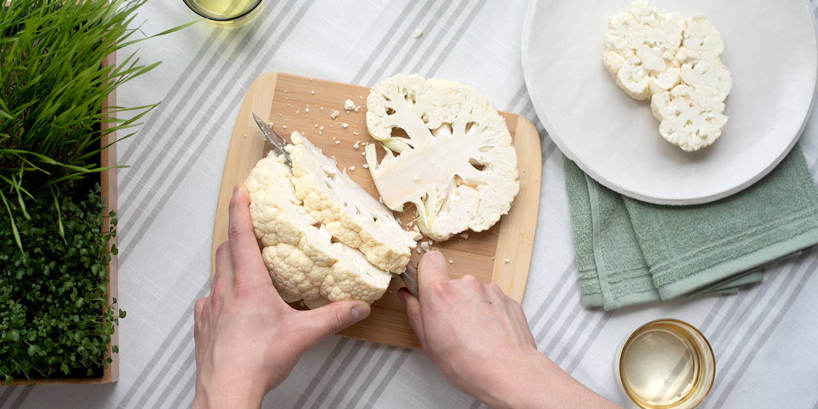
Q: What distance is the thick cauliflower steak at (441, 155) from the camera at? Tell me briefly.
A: About 66.1 cm from the camera.
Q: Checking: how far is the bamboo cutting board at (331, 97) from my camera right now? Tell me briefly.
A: About 67.9 cm.
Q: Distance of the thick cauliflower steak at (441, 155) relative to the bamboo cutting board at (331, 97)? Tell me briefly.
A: My estimate is 12.1 cm.
